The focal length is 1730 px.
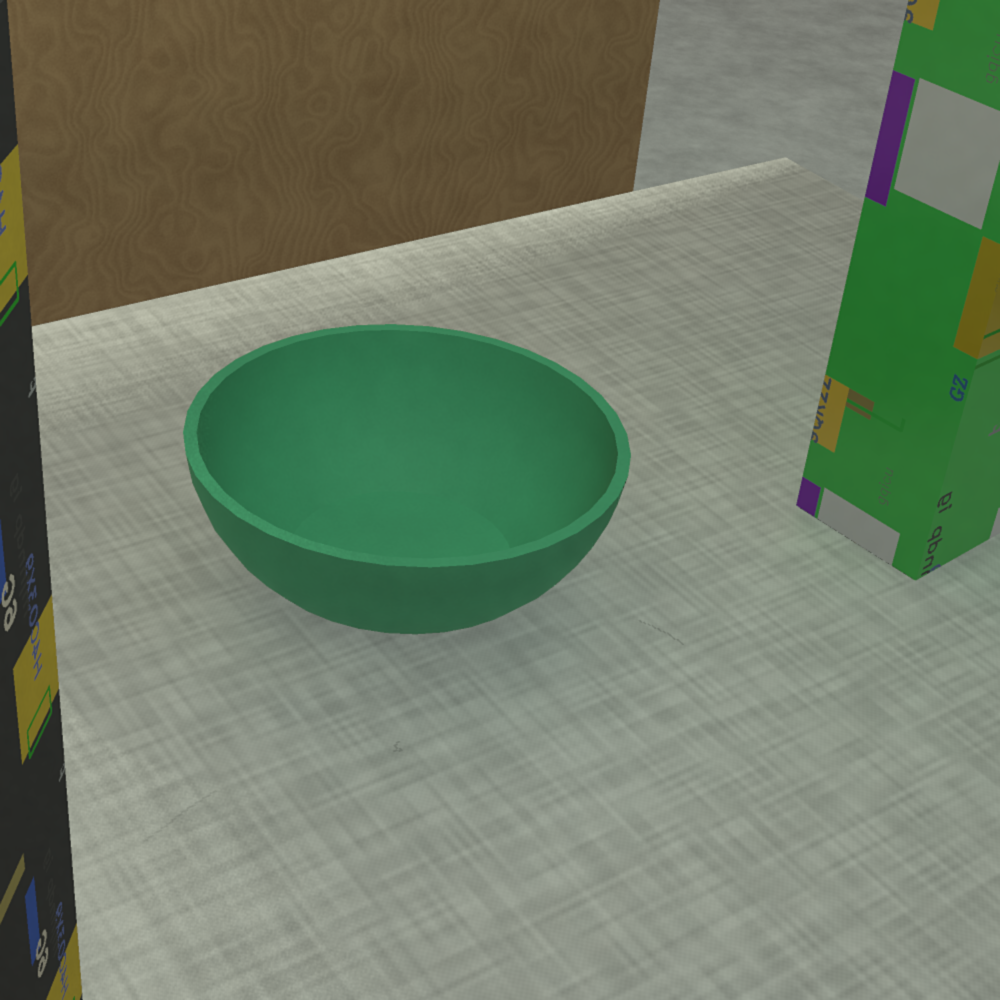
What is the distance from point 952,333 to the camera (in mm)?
398

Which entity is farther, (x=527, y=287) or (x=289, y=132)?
(x=289, y=132)

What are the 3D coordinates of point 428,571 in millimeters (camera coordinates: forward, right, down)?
(356, -15, 15)

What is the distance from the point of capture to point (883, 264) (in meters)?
0.407

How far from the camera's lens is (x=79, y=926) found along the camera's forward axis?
32.0 cm

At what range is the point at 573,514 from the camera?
0.412 meters

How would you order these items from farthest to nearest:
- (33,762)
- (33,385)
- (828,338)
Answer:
(828,338)
(33,762)
(33,385)

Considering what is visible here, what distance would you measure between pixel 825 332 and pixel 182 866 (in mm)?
287

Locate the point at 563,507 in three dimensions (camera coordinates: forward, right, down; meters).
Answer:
(0.418, 0.015, 0.002)

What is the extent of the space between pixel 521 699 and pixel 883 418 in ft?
0.381

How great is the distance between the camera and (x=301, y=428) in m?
0.431

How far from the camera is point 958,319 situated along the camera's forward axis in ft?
1.297

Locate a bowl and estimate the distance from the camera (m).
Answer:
(405, 473), 0.439 m

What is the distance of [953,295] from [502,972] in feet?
0.605

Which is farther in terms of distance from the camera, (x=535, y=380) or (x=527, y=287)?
(x=527, y=287)

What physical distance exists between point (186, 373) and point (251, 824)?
6.90 inches

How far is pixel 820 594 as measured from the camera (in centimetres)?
42.4

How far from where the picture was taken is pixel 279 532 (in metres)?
0.360
